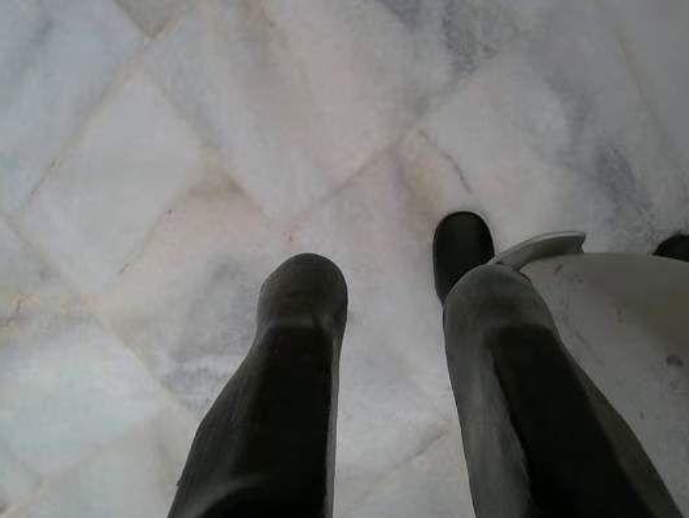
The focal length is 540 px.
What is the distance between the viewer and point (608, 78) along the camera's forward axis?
1.932ft

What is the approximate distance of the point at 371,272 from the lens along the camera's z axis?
64.0cm

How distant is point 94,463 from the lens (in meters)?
0.712

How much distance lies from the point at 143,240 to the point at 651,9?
63.8 centimetres

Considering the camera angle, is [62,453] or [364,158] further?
[62,453]

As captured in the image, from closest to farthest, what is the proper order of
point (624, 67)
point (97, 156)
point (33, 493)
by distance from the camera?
point (624, 67) < point (97, 156) < point (33, 493)

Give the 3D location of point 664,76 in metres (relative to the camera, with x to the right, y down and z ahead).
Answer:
(0.353, -0.201, 0.583)

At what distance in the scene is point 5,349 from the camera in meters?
0.703

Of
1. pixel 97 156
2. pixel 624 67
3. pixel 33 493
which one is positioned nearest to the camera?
pixel 624 67

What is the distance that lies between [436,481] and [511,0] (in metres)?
0.575

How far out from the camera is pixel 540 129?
602 mm

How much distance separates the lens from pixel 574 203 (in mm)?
609

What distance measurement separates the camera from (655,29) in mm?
579

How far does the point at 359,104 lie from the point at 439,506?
0.507m

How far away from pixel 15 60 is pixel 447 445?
703 mm

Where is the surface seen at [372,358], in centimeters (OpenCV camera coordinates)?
(3.4, 12.2, 65.3)

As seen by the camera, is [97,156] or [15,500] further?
[15,500]

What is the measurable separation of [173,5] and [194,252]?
28.5cm

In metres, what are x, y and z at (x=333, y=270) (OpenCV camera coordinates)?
(-0.002, 0.002, 0.102)

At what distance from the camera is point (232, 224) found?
0.649m

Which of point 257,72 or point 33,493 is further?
point 33,493

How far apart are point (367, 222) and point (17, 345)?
0.484 meters

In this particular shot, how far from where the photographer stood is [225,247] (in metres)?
0.654
